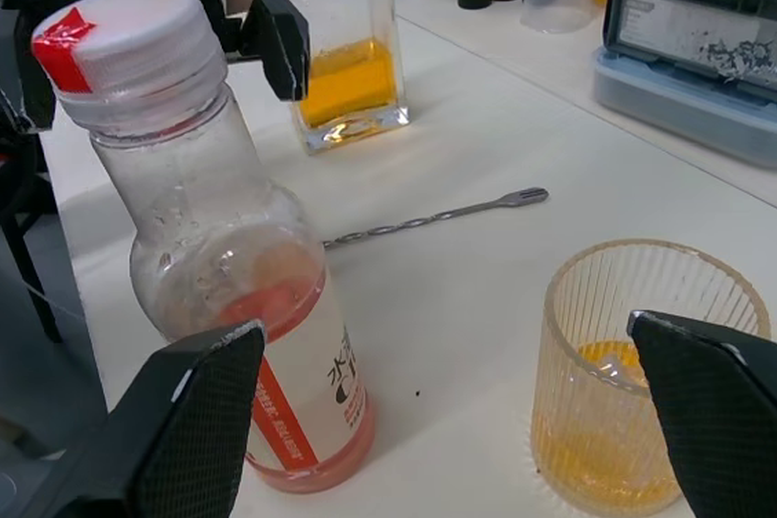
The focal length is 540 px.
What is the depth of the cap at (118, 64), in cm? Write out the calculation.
Actual size ≈ 3.7 cm
Endpoints: (57, 94), (208, 23)
Size in the image = sqrt((208 - 57)^2 + (94 - 23)^2) = 167 px
Distance from the camera = focal length * actual size / size in the image = 540 * 3.7 / 167 = 12.0 cm
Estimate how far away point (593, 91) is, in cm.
44.7
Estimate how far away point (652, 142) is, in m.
0.39
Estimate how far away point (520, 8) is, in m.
0.58
